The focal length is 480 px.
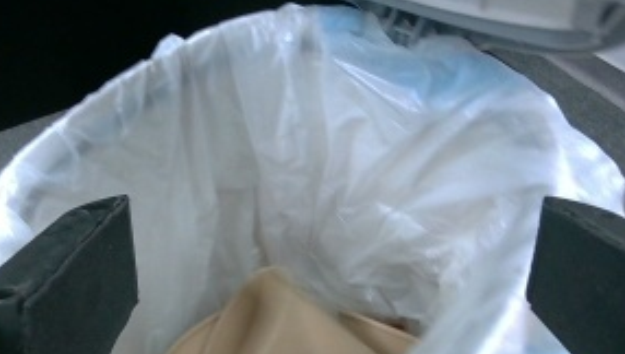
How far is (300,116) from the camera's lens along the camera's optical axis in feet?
0.885

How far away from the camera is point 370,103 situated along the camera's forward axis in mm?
234

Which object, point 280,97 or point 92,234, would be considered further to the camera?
point 280,97

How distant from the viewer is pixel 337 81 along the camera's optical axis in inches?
9.54

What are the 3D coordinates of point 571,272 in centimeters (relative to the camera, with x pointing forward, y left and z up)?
(8.4, -4.5, -1.7)

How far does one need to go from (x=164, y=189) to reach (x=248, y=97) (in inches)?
2.68

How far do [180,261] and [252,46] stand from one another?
0.133m

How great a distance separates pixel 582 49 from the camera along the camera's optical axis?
0.569ft

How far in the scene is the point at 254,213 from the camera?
1.073 feet

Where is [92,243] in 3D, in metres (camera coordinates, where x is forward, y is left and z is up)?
(0.075, 0.036, -0.011)

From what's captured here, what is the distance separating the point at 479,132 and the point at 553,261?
0.128 m

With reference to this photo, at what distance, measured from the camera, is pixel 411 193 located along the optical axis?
257 millimetres

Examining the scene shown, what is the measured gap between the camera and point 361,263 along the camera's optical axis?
318mm

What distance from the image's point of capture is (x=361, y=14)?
0.772 ft

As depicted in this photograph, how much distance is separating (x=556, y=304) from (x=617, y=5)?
0.096 m

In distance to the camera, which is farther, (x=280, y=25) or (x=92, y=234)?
(x=280, y=25)

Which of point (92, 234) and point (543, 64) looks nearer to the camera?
point (92, 234)

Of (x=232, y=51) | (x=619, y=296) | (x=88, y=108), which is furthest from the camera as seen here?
(x=232, y=51)

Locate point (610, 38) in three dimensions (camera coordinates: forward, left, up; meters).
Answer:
(0.160, -0.097, 0.045)

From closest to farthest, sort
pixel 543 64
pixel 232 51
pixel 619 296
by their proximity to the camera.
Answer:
pixel 619 296, pixel 232 51, pixel 543 64

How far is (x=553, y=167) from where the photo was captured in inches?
6.87

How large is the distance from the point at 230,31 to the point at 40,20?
1058 millimetres

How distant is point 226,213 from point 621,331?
9.96 inches
